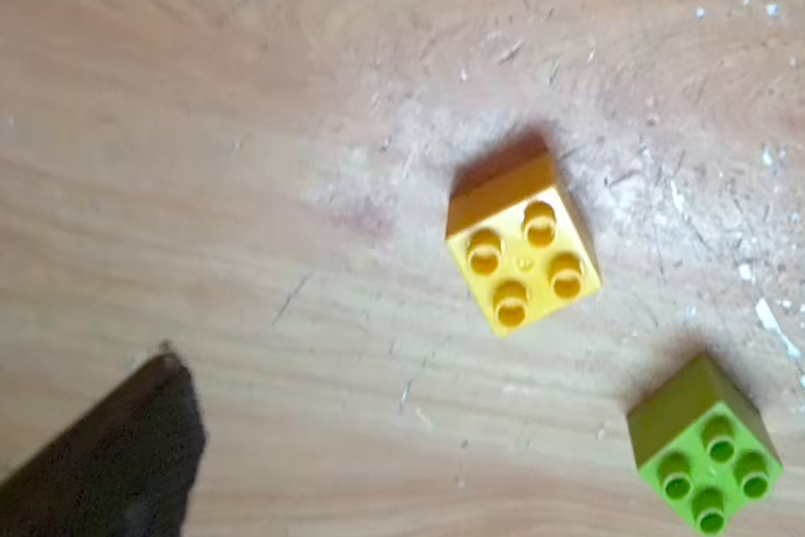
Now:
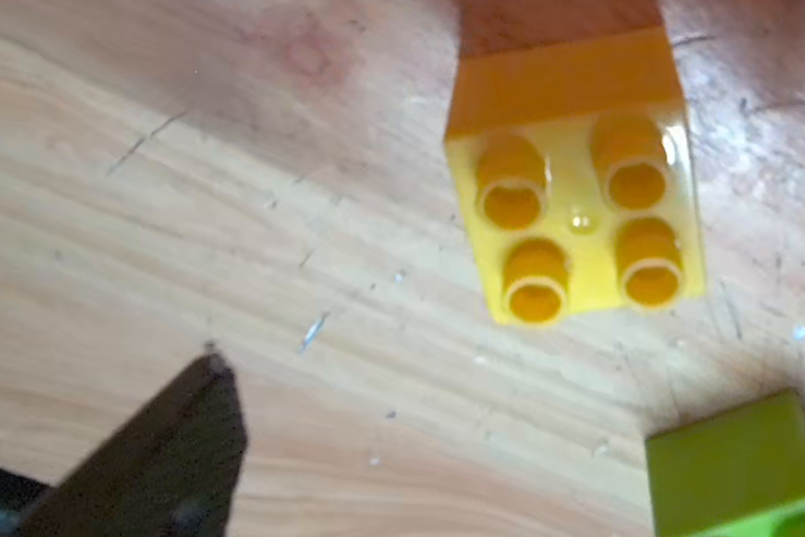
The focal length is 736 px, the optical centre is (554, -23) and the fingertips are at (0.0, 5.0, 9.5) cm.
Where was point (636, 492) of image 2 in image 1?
[629, 458]
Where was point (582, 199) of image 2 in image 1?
[521, 250]
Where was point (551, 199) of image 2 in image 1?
[505, 255]
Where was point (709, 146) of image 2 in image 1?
[596, 210]
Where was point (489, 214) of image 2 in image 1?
[475, 270]
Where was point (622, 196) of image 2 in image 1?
[537, 240]
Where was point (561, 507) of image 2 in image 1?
[589, 486]
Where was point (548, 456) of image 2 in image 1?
[569, 448]
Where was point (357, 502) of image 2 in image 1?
[458, 522]
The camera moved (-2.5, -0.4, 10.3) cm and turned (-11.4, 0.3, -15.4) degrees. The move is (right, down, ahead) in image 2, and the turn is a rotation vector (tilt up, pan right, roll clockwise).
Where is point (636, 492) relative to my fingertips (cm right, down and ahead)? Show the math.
Match in image 1: (629, 458)
Lens distortion: small
Corrected for the turn = (629, 458) rotated by (11.4, -0.3, 15.4) degrees = (519, 274)
Parallax in y = 274 - 492 = -218 px
Pixels from centre = 274 - (-23) = 297 px
Depth = (focal length * move down - pixels from centre * move ahead) / parallax = (736 * (-0.4) - 297 * 10.3) / (-218) = (-294.4 - 3059.1) / (-218) = -3353.5 / (-218) = 15.4 cm
Right of the camera: about 1.7 cm
Down from the camera: about 10.1 cm
From the fingertips = (right, down, depth) - fingertips = (1.7, 10.1, 15.4) - (0.0, 5.0, 9.5) = (1.7, 5.1, 5.9) cm
If I closed now, would that point be between the fingertips? no
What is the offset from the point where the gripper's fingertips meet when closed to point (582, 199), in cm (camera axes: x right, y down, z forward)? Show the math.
Match in image 1: (521, 250)
Lens distortion: small, but non-square pixels can throw off triangulation
Depth: about 9.8 cm
Right of the camera: about 0.4 cm
Down from the camera: about 2.8 cm
From the fingertips = (right, down, depth) - fingertips = (0.4, 2.8, 9.8) - (0.0, 5.0, 9.5) = (0.4, -2.2, 0.3) cm
If I closed now, would that point be between the fingertips? no
